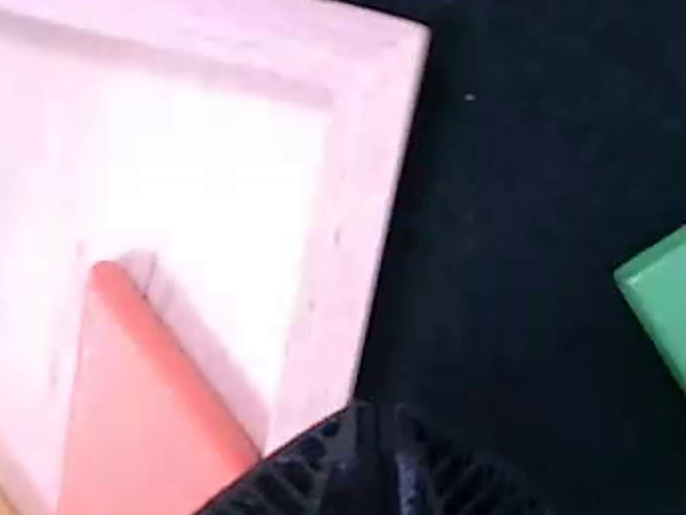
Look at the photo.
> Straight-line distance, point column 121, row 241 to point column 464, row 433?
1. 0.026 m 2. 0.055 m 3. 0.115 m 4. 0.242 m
2
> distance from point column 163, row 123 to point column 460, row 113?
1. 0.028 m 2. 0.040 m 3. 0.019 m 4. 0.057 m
2
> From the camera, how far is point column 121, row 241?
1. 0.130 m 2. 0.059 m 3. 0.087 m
1
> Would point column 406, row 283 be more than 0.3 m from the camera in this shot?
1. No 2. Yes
1
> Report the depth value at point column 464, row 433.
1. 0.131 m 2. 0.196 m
1
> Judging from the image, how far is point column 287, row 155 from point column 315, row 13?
0.019 m.
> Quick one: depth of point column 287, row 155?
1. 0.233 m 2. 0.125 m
2
